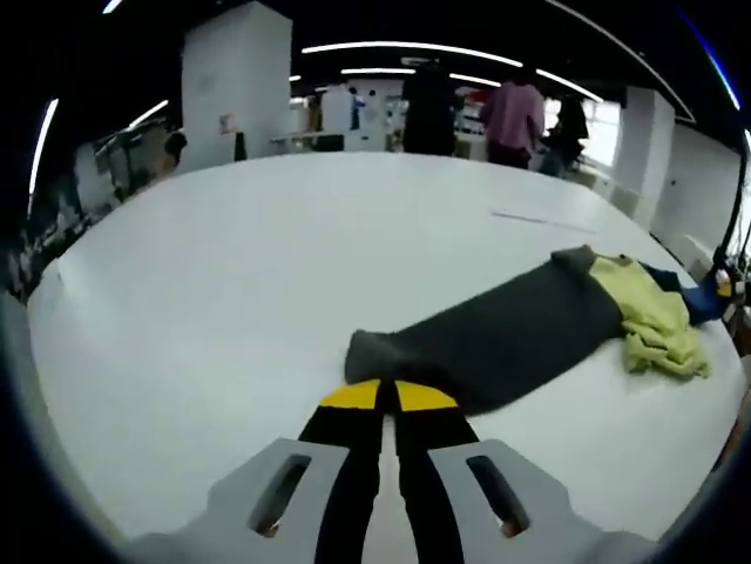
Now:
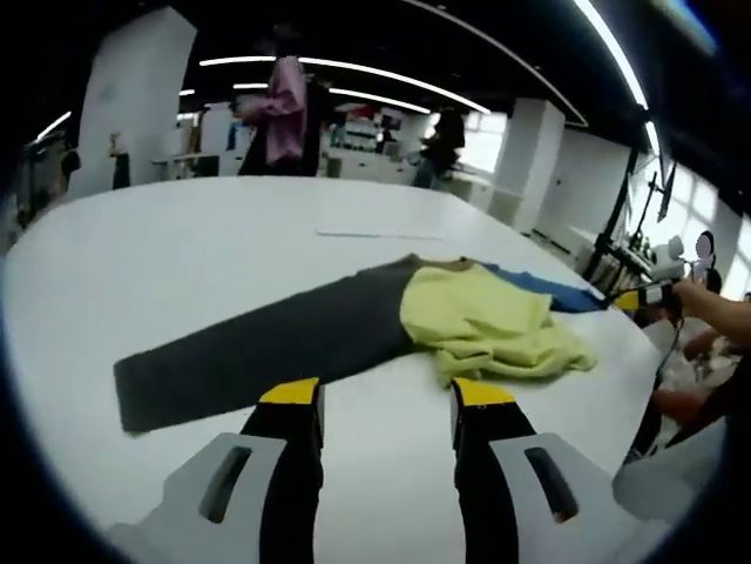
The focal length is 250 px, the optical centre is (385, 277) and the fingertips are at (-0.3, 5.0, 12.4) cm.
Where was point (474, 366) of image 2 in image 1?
[652, 356]
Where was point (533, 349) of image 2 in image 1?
[681, 348]
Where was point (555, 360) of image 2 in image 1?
[693, 361]
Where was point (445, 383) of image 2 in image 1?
[631, 366]
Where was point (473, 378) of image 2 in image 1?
[644, 367]
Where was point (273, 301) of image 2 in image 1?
[498, 284]
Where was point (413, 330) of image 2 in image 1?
[625, 309]
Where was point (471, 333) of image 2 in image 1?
[654, 323]
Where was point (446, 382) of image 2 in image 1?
[632, 365]
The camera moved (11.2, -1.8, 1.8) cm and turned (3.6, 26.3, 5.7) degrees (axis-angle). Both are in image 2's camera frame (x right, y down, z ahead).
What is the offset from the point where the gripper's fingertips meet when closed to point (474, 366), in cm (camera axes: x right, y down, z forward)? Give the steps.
In image 1: (652, 356)
Lens distortion: too large to triangulate
Depth ≈ 20.8 cm
Right of the camera ≈ 8.1 cm
Down from the camera ≈ 8.1 cm
Offset = (right, down, depth) - fingertips = (8.1, 8.1, 20.8) - (-0.3, 5.0, 12.4) = (8.4, 3.1, 8.4) cm
Is that point where the fingertips would close? no
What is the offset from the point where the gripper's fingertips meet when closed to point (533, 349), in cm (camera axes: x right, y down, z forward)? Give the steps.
In image 1: (681, 348)
Lens distortion: too large to triangulate
Depth ≈ 24.7 cm
Right of the camera ≈ 17.3 cm
Down from the camera ≈ 8.4 cm
Offset = (right, down, depth) - fingertips = (17.3, 8.4, 24.7) - (-0.3, 5.0, 12.4) = (17.6, 3.4, 12.3) cm
Is that point where the fingertips would close? no
